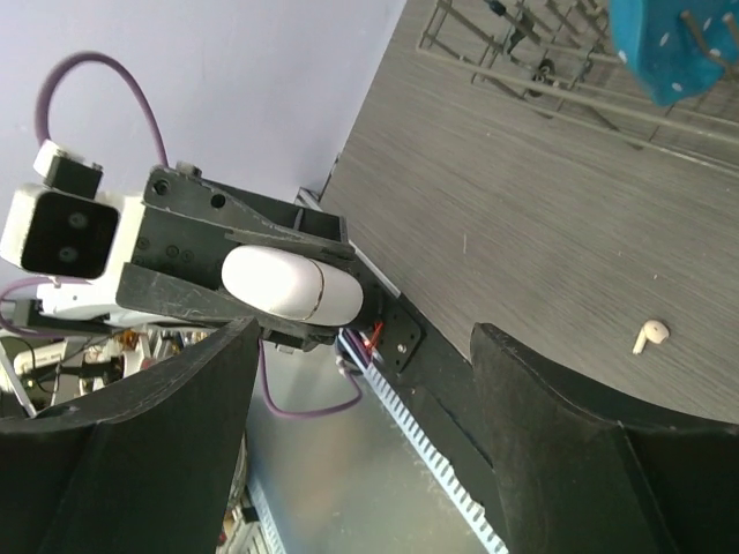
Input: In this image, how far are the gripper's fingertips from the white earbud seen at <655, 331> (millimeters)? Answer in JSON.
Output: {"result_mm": 289}
